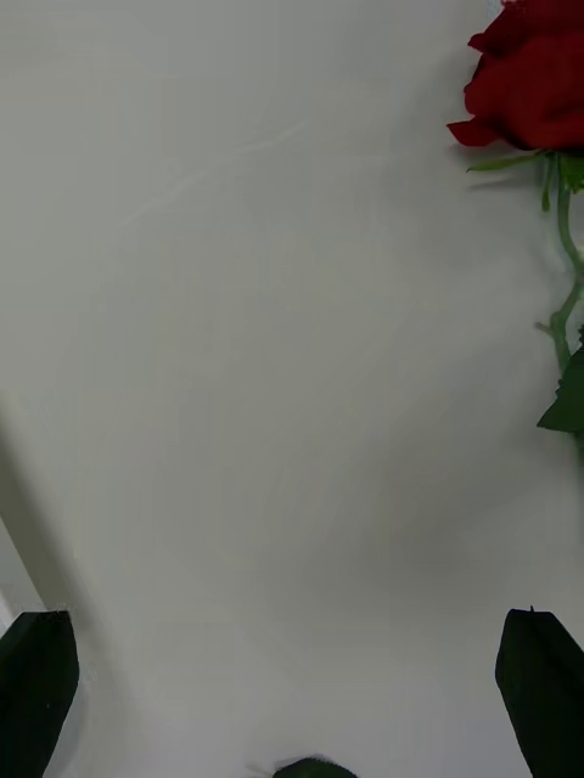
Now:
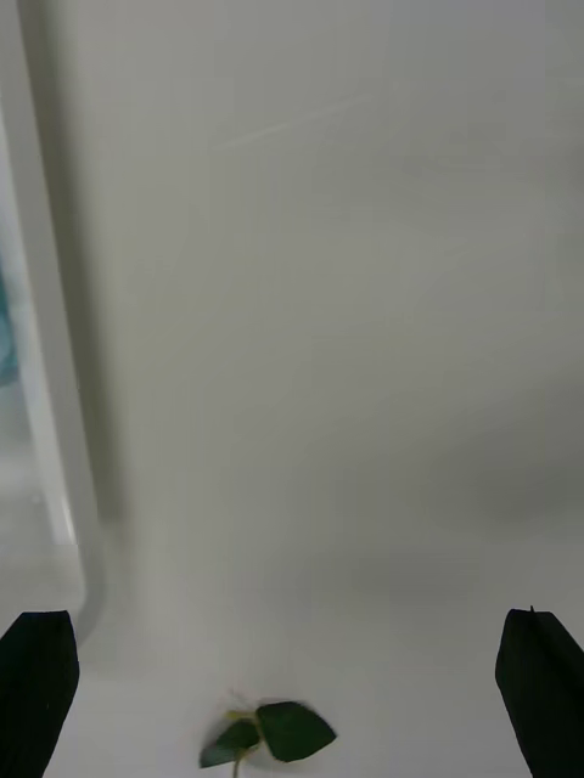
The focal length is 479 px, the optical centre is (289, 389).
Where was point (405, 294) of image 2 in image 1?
[279, 344]
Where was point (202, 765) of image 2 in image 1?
out of view
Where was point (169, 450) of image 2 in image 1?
[112, 545]
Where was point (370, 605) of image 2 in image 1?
[349, 642]
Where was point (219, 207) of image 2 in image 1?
[87, 314]
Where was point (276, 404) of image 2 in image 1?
[195, 476]
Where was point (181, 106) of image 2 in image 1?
[26, 237]
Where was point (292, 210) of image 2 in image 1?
[152, 299]
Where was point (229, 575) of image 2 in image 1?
[205, 649]
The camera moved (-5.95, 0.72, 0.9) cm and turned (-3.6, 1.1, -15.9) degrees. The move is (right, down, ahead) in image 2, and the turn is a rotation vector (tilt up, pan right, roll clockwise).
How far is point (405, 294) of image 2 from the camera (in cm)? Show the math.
In image 1: (279, 344)
Lens distortion: small
Corrected for the turn = (279, 344) rotated by (3.6, -1.1, 15.9) degrees = (287, 311)
Shift in x = 287 - 405 = -118 px
Pixels from centre = 287 - 289 = -2 px
Depth = (focal length · move right - pixels from centre · move ahead) / shift = (479 · (-5.95) - (-2) · 0.9) / (-118) = (-2850.05 - (-1.8)) / (-118) = -2848.25 / (-118) = 24.1 cm
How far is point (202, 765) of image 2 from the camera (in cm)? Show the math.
In image 1: out of view, so can't triangulate
Estimated depth ≈ 32.3 cm
